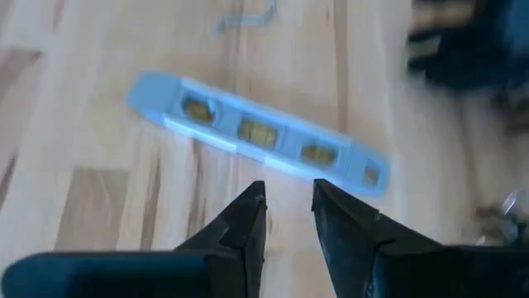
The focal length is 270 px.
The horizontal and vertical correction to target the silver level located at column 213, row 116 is 0.053 m to the left and 0.001 m up.
